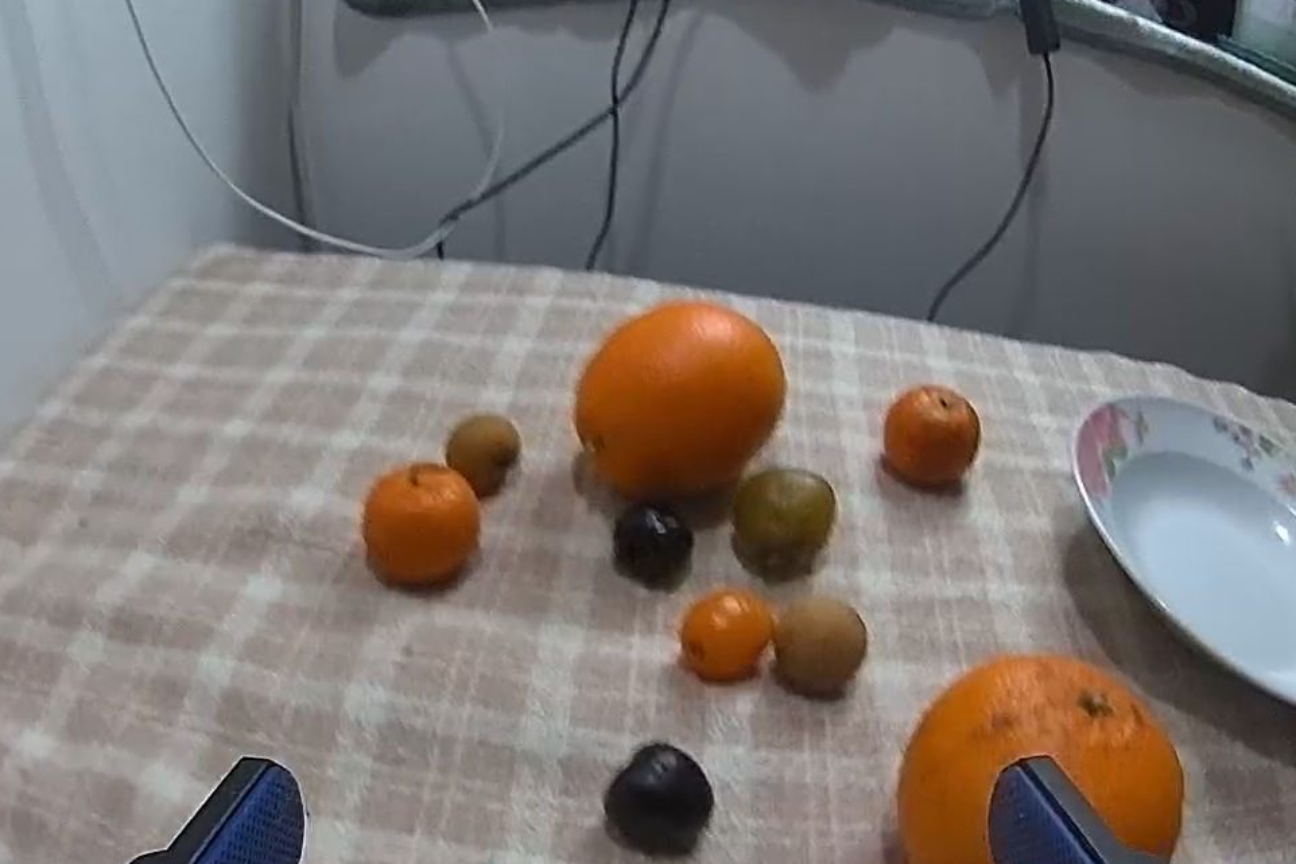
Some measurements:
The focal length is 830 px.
- Ranked by vertical place in the image, with rank 1 nearest the top edge, which of the dark fruit at (658, 795) or the small mandarin at (728, 634) has the higher-numbered rank?
- the dark fruit
- If a gradient fades the image to black at its top edge, which of the brown fruit at (819, 644) or the dark fruit at (658, 795) would be dimmed more?
- the brown fruit
